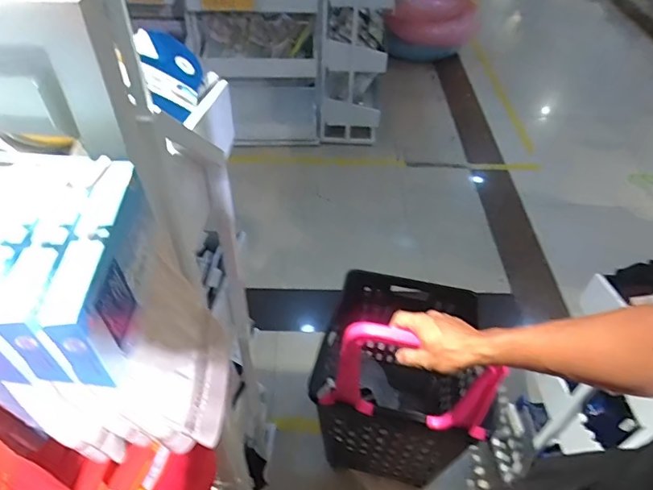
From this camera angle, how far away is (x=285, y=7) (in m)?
2.471

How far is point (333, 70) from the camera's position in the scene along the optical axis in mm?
2690

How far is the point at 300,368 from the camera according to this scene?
181.4 centimetres

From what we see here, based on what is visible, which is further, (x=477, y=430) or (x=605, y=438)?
(x=605, y=438)

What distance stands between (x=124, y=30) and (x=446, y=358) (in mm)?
494

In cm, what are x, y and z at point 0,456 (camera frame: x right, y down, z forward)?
(-15.8, 10.2, 22.7)

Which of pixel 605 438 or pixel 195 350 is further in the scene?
pixel 605 438

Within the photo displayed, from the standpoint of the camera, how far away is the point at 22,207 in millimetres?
270

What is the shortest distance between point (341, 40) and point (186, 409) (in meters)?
2.527

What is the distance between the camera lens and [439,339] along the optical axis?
2.009 ft

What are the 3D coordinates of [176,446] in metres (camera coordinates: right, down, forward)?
(-0.105, 0.141, 0.330)

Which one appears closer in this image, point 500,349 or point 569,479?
point 569,479

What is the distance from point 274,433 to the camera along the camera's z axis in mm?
1569

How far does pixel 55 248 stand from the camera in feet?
0.839

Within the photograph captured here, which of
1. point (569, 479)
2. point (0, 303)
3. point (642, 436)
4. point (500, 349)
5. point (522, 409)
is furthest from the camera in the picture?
point (522, 409)

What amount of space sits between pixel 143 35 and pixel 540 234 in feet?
7.311

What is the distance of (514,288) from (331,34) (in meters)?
1.638

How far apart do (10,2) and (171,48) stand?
36.2 cm

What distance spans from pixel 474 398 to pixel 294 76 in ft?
7.295

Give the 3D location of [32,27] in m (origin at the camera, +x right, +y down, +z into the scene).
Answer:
(-0.172, -0.127, 0.275)

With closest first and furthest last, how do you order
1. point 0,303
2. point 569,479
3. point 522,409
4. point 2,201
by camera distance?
point 0,303 < point 2,201 < point 569,479 < point 522,409

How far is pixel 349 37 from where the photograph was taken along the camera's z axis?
2563 mm

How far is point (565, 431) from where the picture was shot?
1114 millimetres
